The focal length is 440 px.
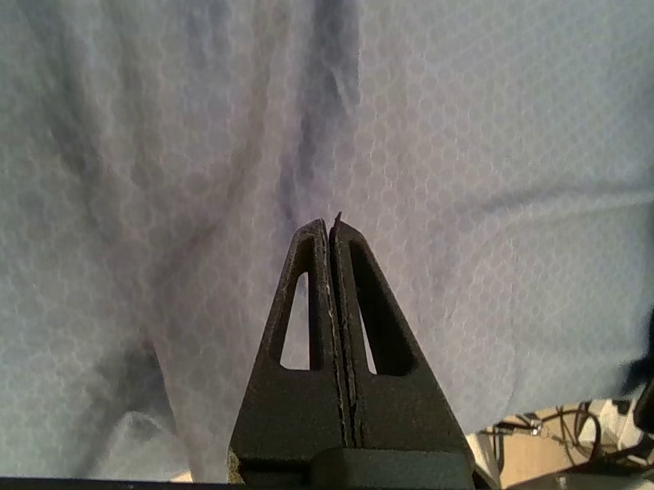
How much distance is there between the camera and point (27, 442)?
128 mm

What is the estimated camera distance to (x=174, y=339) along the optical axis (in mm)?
135

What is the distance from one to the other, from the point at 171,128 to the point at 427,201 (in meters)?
0.099

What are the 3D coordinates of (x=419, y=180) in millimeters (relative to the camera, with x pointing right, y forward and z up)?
(34, 171, 24)

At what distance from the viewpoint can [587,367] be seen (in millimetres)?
255

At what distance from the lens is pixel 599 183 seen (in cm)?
22.1

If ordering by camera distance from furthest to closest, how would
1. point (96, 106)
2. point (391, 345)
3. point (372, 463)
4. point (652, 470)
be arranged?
point (652, 470), point (96, 106), point (391, 345), point (372, 463)

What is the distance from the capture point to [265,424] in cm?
7.0

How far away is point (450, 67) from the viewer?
0.172m

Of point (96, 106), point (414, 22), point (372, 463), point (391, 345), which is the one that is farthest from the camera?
point (414, 22)

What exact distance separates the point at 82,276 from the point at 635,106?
254 millimetres

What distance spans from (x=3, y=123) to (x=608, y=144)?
9.63 inches

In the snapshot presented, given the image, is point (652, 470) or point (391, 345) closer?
point (391, 345)

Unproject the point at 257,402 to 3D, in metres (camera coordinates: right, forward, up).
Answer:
(-0.012, 0.074, -0.027)

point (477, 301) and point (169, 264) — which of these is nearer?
point (169, 264)

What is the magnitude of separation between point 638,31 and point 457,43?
111mm

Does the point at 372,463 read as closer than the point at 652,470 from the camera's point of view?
Yes

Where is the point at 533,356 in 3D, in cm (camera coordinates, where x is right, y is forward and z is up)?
(10.1, 22.6, -5.5)

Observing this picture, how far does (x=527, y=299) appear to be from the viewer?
0.697ft

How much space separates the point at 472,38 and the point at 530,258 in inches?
3.84

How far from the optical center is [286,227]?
0.147 meters

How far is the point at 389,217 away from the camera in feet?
0.543

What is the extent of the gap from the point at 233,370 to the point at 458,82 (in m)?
0.135
